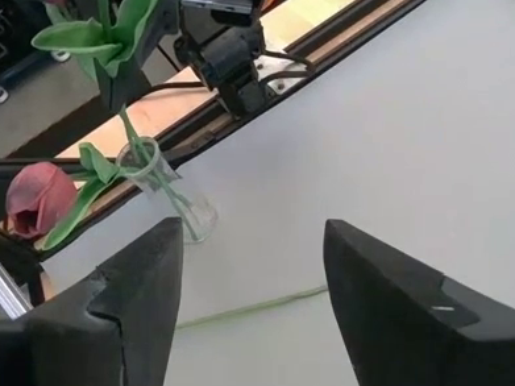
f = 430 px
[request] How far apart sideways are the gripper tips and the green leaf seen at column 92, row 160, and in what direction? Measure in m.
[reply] left: 0.093 meters
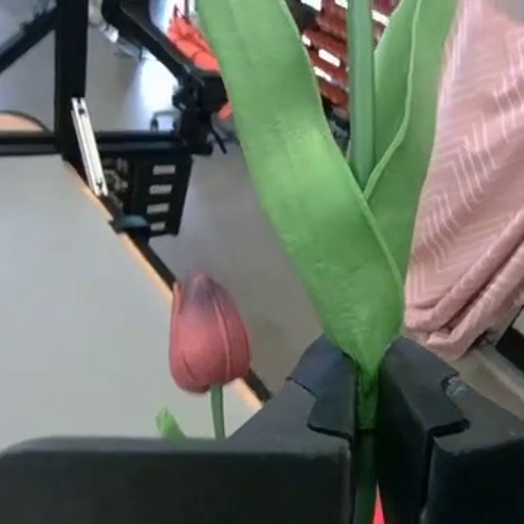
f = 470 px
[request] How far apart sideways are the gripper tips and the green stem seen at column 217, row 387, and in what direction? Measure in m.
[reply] left: 0.047 meters
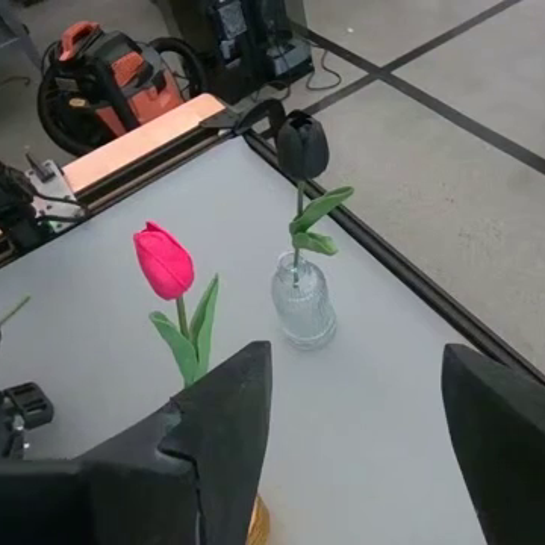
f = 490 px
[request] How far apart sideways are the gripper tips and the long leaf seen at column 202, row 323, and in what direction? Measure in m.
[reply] left: 0.082 meters
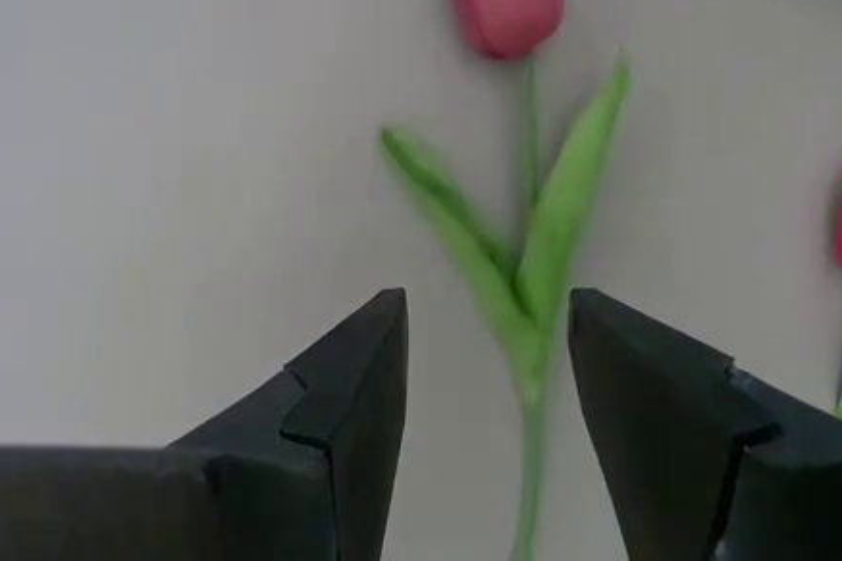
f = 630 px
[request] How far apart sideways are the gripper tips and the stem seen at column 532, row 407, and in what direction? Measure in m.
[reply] right: 0.025 meters
